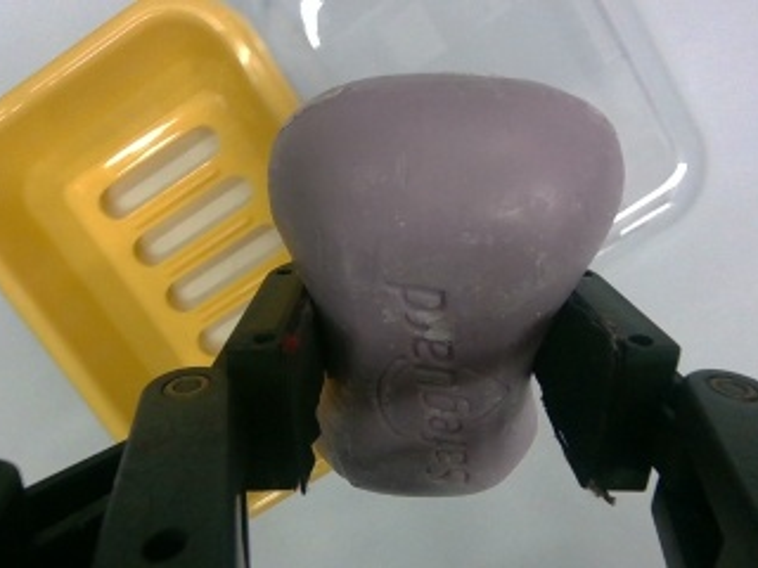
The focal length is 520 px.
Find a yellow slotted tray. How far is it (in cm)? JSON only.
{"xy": [103, 171], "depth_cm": 15.2}
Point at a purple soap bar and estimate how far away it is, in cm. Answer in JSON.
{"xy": [446, 173], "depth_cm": 6.5}
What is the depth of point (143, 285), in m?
0.158
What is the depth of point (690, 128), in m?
0.163
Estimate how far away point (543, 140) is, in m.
0.068
